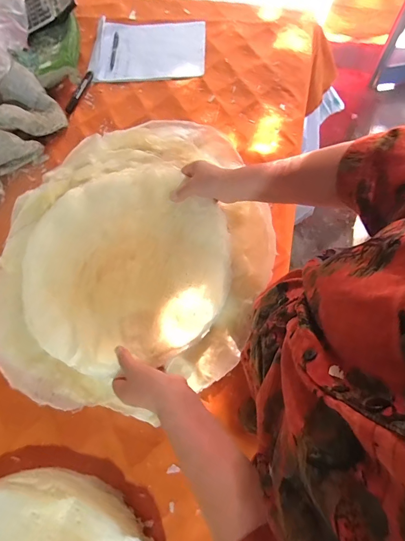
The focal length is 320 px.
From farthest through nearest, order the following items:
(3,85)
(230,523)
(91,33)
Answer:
(91,33) > (3,85) > (230,523)

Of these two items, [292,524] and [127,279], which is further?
[127,279]

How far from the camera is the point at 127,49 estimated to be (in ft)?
2.872

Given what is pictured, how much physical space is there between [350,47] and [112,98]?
1575mm

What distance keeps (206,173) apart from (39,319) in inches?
14.94

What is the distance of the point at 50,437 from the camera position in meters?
0.539

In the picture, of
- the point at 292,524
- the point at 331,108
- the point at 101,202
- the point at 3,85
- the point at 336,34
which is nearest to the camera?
the point at 292,524

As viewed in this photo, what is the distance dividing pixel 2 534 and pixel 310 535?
481 millimetres

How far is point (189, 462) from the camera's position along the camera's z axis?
0.366m

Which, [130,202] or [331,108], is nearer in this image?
[130,202]

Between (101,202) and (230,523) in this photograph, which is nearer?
(230,523)

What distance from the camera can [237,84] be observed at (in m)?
0.810

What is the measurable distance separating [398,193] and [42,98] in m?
0.789

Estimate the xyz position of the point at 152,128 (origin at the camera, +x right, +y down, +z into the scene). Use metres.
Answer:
(-0.110, -0.313, 0.716)

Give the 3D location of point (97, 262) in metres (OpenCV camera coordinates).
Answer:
(-0.190, -0.015, 0.587)

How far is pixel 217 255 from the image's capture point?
0.551 metres

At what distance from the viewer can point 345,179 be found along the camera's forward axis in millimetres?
405

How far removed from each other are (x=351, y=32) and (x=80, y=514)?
220.1 cm

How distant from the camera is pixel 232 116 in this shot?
77.6cm

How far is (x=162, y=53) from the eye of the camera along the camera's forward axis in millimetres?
857

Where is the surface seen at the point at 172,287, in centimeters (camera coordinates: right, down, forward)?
(-5.1, 2.8, 55.4)

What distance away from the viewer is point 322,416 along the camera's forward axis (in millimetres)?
250

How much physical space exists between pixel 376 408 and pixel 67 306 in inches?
19.78
